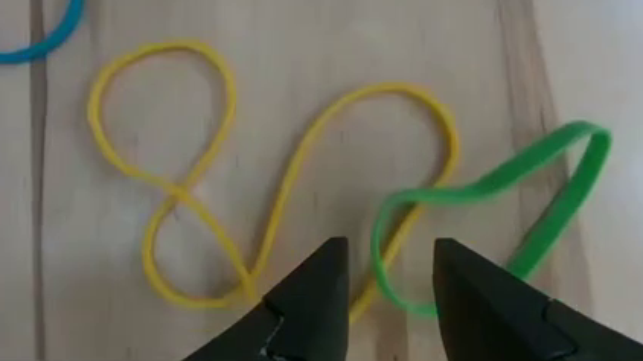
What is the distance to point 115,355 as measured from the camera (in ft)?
0.386

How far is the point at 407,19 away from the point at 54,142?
9.4cm

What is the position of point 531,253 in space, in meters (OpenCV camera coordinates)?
(0.057, 0.020, 0.131)

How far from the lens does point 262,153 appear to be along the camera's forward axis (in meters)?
0.126

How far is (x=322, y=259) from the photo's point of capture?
92mm

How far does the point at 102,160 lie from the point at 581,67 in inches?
5.17

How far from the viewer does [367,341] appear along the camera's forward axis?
0.410 ft

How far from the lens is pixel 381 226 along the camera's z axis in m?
0.128

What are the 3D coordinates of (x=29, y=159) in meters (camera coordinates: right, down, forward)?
(-0.067, -0.005, 0.119)

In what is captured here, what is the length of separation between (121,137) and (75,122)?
0.011 metres

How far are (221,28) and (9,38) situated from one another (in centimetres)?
4.9

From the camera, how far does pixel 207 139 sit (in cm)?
12.4

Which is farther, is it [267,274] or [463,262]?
[267,274]

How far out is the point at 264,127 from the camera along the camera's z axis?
126 mm

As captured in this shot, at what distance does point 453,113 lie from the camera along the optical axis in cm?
13.3

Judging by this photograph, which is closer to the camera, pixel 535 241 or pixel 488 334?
pixel 488 334

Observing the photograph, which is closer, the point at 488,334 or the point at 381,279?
the point at 488,334
